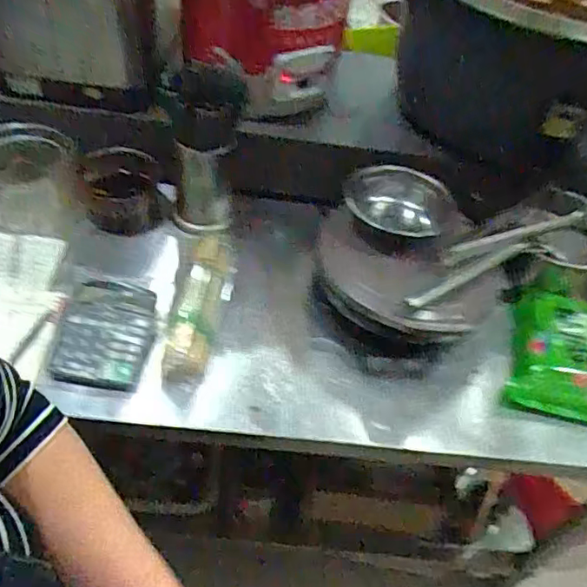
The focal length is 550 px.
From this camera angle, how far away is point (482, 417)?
2.435ft

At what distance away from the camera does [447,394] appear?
76.8cm

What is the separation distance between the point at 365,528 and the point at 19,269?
0.82 metres

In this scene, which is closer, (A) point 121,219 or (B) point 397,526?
(A) point 121,219

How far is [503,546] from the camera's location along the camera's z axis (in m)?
1.15

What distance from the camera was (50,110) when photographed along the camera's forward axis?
88.1 cm

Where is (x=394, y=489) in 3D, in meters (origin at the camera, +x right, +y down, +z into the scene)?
(0.200, 0.387, 1.097)

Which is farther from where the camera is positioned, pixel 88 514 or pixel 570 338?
pixel 570 338

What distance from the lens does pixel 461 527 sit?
1127 millimetres

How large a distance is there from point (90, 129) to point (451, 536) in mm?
1032

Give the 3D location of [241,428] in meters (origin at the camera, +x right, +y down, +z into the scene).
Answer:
(-0.065, 0.170, 0.698)

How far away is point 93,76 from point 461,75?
21.54 inches

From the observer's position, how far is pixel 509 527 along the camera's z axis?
1.13m

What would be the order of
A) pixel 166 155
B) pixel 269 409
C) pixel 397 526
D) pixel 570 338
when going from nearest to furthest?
pixel 269 409 < pixel 570 338 < pixel 166 155 < pixel 397 526

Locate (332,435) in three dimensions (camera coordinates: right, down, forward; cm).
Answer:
(4.9, 17.9, 70.0)

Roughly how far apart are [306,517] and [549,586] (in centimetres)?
62.4

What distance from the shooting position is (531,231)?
82.6cm

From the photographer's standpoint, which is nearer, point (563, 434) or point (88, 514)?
point (88, 514)

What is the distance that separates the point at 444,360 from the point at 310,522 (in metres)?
0.51

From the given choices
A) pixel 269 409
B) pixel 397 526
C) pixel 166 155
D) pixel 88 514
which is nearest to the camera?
pixel 88 514

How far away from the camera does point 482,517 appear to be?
112.0 cm

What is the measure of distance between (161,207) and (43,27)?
31.3cm

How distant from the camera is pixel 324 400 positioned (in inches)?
28.88
